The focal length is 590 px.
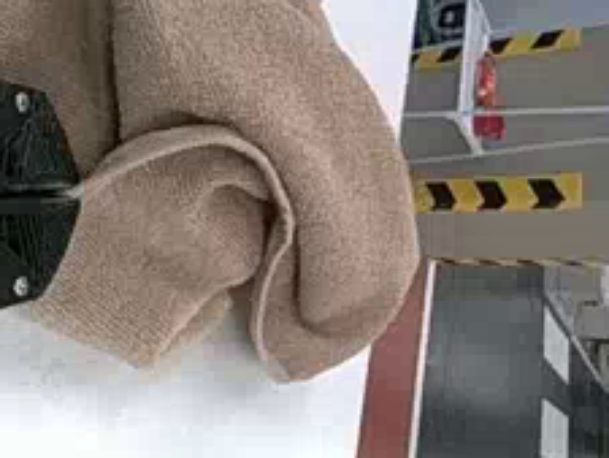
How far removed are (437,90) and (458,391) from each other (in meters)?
2.001

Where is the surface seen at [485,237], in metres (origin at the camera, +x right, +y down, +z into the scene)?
(0.777, 0.031, 2.577)

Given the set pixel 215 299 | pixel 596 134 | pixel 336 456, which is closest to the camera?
pixel 215 299

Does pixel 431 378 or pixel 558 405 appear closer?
pixel 431 378

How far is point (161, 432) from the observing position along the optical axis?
305 millimetres

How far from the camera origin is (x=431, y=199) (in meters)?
2.314

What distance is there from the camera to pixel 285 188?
0.256 metres

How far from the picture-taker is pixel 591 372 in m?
10.431

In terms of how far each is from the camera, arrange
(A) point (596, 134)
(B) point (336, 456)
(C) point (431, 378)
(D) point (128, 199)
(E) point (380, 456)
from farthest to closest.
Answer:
(C) point (431, 378), (E) point (380, 456), (A) point (596, 134), (B) point (336, 456), (D) point (128, 199)

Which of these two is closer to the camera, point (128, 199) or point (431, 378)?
point (128, 199)

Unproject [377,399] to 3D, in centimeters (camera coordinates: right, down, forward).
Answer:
(30.6, 71.9, 256.0)

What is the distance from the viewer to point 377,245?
0.310 metres

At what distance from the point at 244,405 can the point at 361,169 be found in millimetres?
167

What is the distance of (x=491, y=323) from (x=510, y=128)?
2.461 m

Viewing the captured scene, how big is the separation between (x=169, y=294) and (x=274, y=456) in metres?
0.177

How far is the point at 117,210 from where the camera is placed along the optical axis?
0.793 ft

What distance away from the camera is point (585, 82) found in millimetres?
2160

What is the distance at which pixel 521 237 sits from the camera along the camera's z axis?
8.191 feet

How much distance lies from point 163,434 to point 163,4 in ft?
0.696

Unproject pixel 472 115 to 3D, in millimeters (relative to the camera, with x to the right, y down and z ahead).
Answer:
(577, -395, 2033)

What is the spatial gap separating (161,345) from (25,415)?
0.061 m

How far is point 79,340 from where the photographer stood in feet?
0.802

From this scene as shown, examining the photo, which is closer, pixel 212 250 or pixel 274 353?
pixel 212 250
